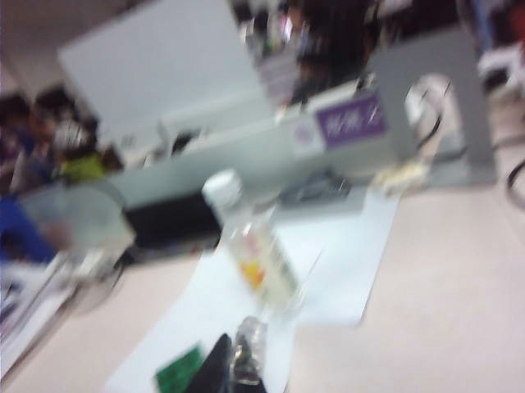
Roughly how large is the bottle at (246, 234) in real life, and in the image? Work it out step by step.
Physical size ≈ 18.8 cm
Endpoints: (211, 177), (290, 305)
Apparent size = √((290 − 211)² + (305 − 177)²) = 150 px
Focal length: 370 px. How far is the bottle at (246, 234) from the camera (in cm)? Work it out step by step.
Depth = focal length × physical size / apparent size = 370 × 18.8 / 150 = 46.4 cm
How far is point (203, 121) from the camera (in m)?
0.883
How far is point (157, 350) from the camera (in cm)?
52.0
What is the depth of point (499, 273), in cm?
41.6
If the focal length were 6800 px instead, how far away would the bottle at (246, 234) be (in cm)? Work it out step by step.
Depth = focal length × physical size / apparent size = 6800 × 18.8 / 150 = 852.3 cm
